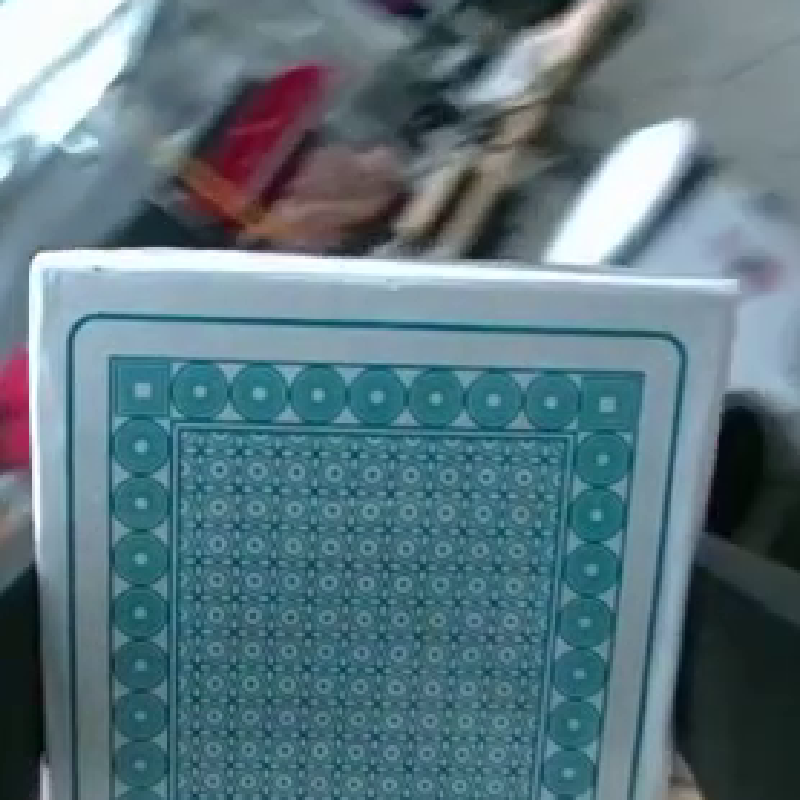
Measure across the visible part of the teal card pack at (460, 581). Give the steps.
Actual size ≈ 6.4 cm
Opposite edges: (38, 581), (689, 581)
Size in the image = 689 - 38 = 651 px
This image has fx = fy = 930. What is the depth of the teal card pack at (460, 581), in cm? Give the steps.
Depth = focal length * actual size / size in the image = 930 * 6.4 / 651 = 9.1 cm
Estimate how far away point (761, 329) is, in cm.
197.6
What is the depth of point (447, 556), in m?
0.090
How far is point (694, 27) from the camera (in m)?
4.224
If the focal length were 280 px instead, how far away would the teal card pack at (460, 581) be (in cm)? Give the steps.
Depth = focal length * actual size / size in the image = 280 * 6.4 / 651 = 2.8 cm
